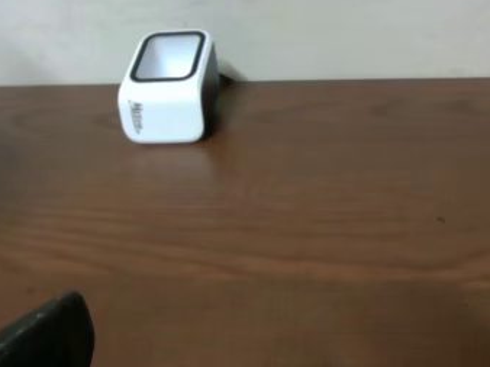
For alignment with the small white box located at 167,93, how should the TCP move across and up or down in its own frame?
0.150 m left, 0.074 m down

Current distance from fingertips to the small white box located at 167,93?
0.417 m

